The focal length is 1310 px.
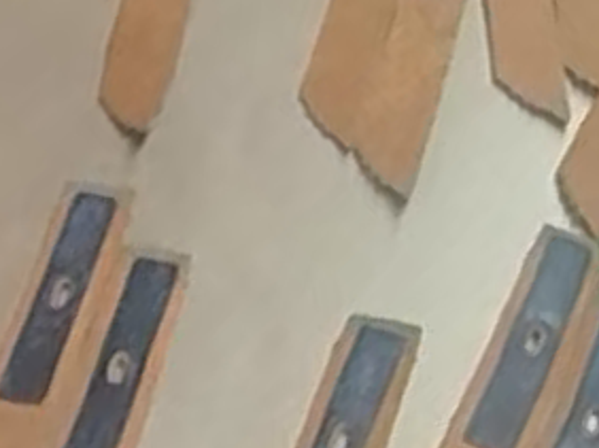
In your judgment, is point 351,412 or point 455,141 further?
point 455,141

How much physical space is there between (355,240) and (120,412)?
6.5cm

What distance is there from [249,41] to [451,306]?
9.6cm

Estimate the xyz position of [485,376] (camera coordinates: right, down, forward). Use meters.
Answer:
(0.038, 0.031, 0.268)

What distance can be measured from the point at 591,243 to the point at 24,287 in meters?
0.125

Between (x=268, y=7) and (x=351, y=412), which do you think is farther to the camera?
(x=268, y=7)

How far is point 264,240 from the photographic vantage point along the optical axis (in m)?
0.297

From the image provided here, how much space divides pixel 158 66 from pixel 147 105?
0.042ft

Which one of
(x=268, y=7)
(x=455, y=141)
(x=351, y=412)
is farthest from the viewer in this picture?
(x=268, y=7)

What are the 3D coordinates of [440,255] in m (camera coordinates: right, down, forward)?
(0.031, 0.007, 0.291)

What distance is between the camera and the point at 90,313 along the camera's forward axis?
28.5 centimetres

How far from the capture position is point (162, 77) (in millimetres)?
325

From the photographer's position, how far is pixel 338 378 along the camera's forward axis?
27.3 centimetres

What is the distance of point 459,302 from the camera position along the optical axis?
0.920 ft

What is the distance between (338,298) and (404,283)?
15mm

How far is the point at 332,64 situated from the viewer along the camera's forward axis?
0.328 m

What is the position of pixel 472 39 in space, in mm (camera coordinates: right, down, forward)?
(44, -47, 329)

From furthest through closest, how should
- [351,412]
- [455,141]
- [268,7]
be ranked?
[268,7], [455,141], [351,412]

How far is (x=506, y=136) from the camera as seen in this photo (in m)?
0.310

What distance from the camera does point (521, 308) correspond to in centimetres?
27.9

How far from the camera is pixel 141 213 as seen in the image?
11.89 inches

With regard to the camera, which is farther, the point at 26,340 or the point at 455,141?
the point at 455,141

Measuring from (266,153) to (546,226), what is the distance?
6.9cm
